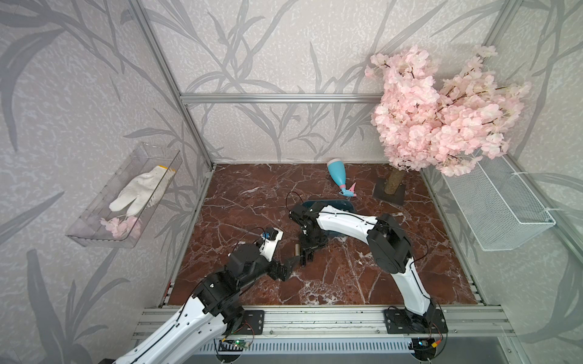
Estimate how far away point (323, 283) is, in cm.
83.4
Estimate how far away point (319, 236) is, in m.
0.781
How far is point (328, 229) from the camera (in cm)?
67.0
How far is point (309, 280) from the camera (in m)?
0.842
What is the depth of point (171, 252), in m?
0.936
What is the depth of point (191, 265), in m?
0.878
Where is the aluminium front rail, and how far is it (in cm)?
(335, 323), 76.2 cm
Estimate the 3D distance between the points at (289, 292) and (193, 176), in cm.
73.3
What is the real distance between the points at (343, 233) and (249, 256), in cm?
26.0
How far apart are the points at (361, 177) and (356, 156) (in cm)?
14.6
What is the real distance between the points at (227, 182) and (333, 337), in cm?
82.8
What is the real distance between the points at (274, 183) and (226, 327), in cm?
65.8
